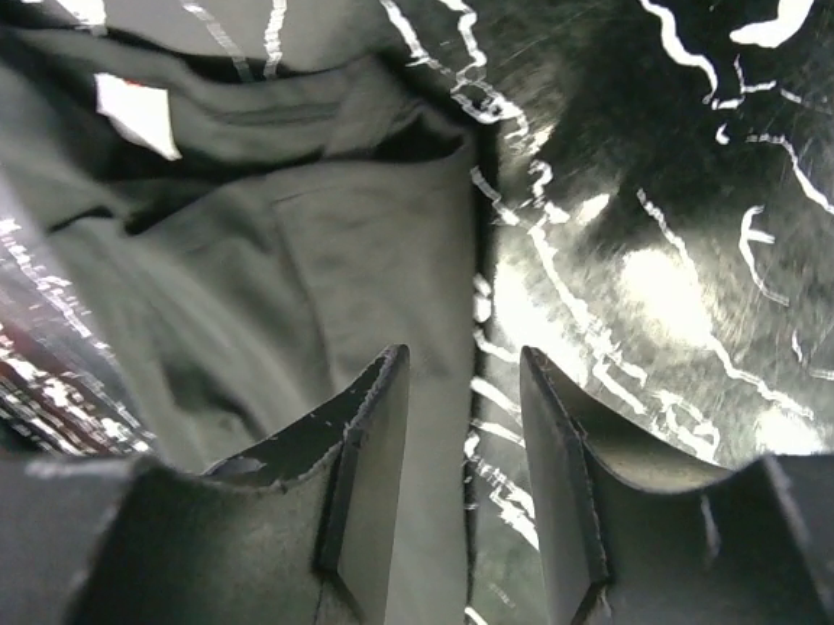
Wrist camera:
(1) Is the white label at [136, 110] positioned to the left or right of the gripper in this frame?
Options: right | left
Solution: left
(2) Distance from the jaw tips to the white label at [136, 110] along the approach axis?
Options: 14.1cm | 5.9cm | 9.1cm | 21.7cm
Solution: 9.1cm
